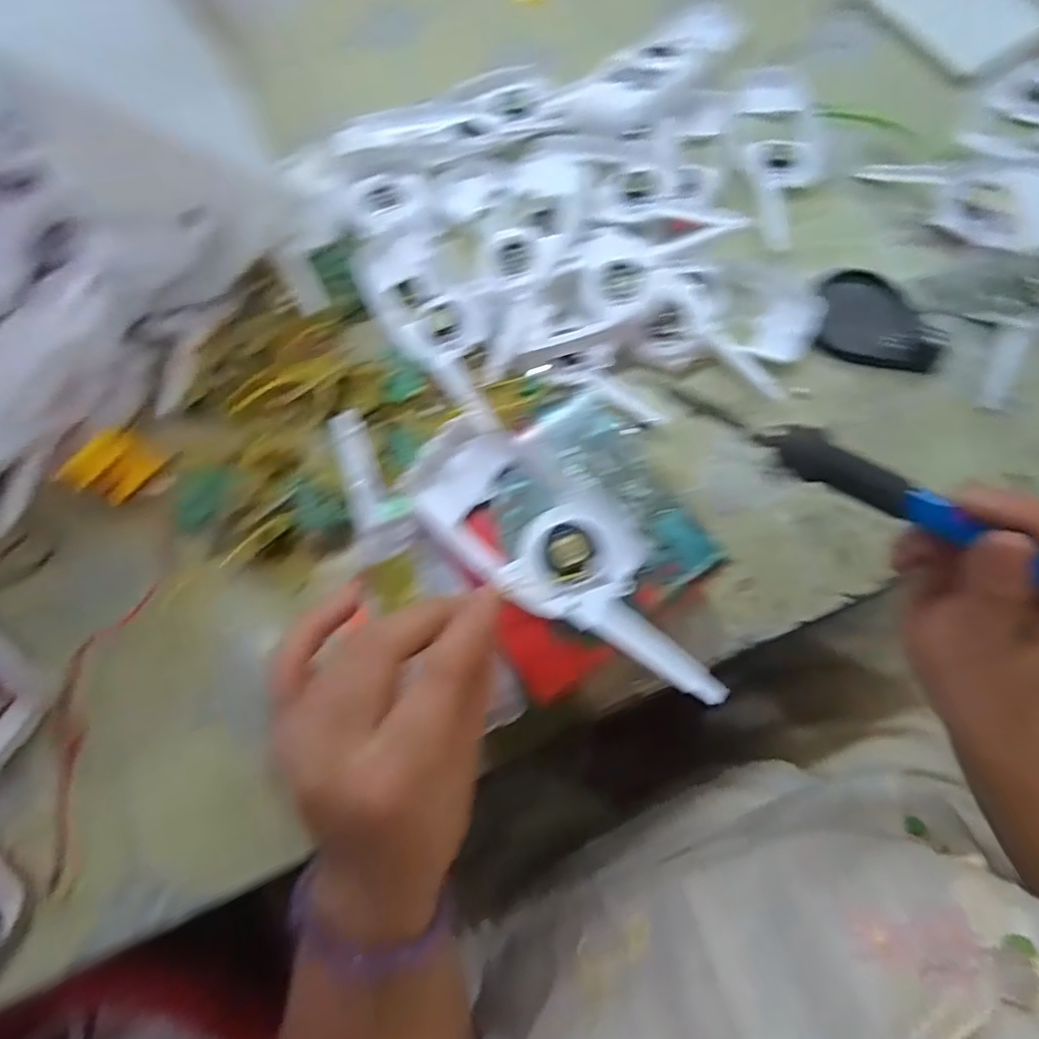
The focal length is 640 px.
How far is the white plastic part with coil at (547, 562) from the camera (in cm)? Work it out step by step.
Edge pixels: (406, 489), (726, 688)
Actual size ≈ 17.0 cm
Apparent size = √((726 − 406)² + (688 − 489)²) = 377 px
Depth = focal length × actual size / apparent size = 640 × 17.0 / 377 = 28.9 cm
